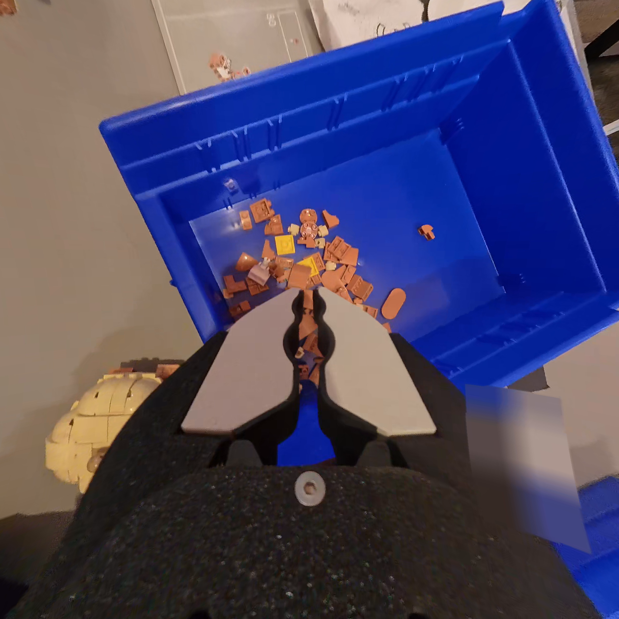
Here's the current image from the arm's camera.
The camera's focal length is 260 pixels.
> how far away is pixel <19, 344> from the camera in this shot
Roughly is fine.
~20 cm
> Can you tell if pixel <494, 289> is closer to the camera than pixel <383, 73>? Answer yes or no.
no
> Range to pixel <272, 474>? Roughly is fine.
~5 cm
> Can you tell me whether pixel <454, 379> or pixel <610, 437> is closer to the camera?
pixel <454, 379>
> In this picture, how far from the camera is pixel <515, 127>? Roughly is fine.
~20 cm
> If you measured straight from pixel <454, 379> to pixel <515, 127> with a ruler, what would you get? Roughly is fine.
~20 cm
> Distance from pixel <494, 289> to pixel <19, 344>? Roughly is fine.
~43 cm
> How far from pixel <272, 474> is pixel <383, 73>? Roughly is fine.
~22 cm
